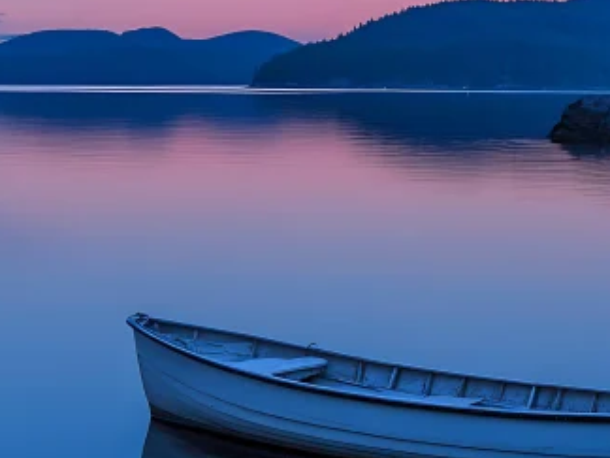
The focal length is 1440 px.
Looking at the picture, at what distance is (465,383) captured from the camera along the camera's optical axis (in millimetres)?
18990

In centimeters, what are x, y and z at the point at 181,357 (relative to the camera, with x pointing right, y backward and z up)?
(-168, -1950, -175)

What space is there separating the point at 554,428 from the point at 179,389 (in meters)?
5.33

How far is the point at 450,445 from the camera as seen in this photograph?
17646 mm

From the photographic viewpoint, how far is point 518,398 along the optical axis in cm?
1866

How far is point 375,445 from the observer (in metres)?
18.1

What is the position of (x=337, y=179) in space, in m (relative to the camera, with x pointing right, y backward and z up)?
(1.49, -66.83, 2.26)

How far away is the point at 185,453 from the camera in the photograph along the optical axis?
19.3 meters

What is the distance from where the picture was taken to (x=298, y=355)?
2086 centimetres

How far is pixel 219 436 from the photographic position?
64.9ft

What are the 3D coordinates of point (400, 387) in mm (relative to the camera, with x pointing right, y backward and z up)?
(1262, -19513, -2122)

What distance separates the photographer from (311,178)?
68.0 meters

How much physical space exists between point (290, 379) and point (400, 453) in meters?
1.84

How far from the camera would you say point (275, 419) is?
61.6 ft
